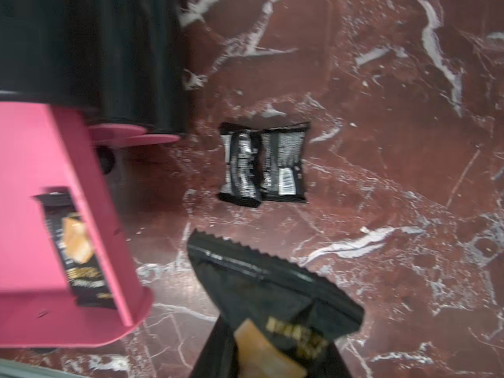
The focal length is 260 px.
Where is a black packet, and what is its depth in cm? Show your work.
Position in the image: (74, 247)
Edges: (52, 192), (97, 306)
Size in the image = sqrt((97 - 52)**2 + (306 - 192)**2) = 123 px
True size ~ 8.4 cm
Depth = focal length * true size / size in the image = 260 * 8.4 / 123 = 17.8 cm
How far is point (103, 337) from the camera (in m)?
0.173
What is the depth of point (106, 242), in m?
0.163
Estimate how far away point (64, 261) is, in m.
0.185
